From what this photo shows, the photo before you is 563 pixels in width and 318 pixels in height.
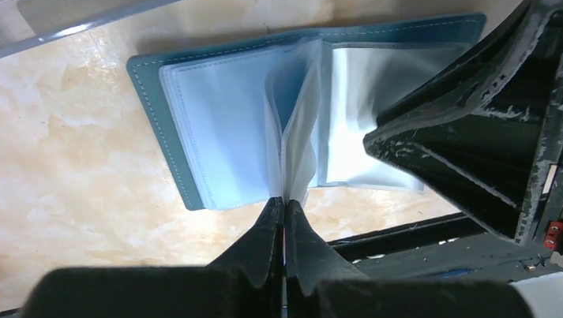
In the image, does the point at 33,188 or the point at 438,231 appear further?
the point at 438,231

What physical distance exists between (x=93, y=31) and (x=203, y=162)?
82 millimetres

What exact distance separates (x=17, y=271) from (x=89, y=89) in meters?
0.178

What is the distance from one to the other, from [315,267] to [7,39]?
0.496 ft

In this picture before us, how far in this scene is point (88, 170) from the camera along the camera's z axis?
0.622ft

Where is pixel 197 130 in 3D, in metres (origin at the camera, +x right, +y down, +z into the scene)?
(-0.043, -0.014, 0.175)

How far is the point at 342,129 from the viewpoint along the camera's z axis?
0.592 ft

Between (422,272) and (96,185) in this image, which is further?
(422,272)

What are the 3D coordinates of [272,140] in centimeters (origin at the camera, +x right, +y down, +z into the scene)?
(-0.5, -0.9, 16.9)

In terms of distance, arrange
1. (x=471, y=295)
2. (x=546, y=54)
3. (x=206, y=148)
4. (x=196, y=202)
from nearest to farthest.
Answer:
(x=471, y=295) → (x=546, y=54) → (x=206, y=148) → (x=196, y=202)

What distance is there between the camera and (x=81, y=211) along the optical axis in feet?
0.692

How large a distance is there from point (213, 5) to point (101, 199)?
0.137 meters

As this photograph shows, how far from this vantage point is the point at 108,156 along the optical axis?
7.28 inches

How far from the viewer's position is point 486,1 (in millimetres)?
152

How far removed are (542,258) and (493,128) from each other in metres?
0.308

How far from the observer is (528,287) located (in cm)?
38.6

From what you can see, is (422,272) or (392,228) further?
(422,272)

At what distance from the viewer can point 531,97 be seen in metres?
0.090

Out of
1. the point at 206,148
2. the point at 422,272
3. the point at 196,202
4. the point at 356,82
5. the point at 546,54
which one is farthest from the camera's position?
the point at 422,272

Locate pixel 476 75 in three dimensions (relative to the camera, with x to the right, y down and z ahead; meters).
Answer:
(0.061, -0.026, 0.106)

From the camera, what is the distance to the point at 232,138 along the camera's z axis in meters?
0.181

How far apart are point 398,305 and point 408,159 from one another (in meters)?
0.136

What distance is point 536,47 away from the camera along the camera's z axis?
0.083 metres
